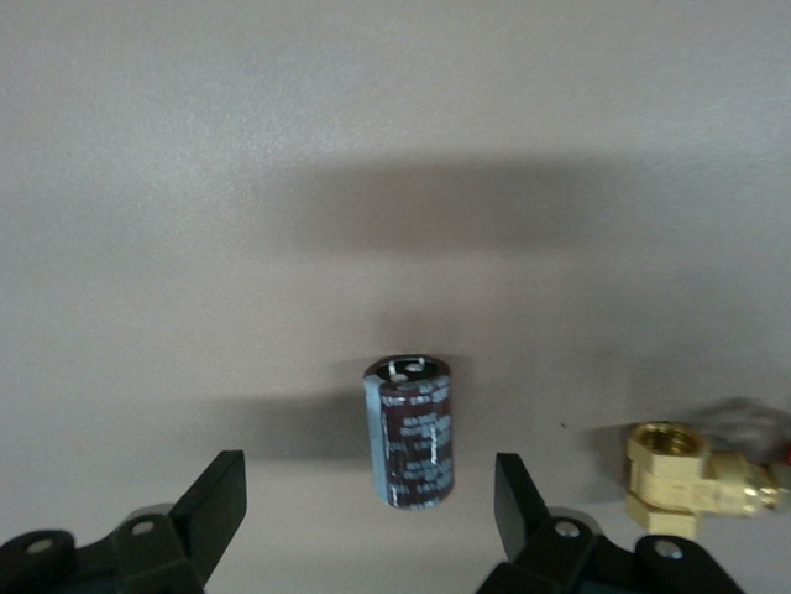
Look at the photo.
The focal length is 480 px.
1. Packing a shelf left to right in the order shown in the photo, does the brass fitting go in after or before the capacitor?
after
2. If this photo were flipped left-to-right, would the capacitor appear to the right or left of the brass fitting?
right
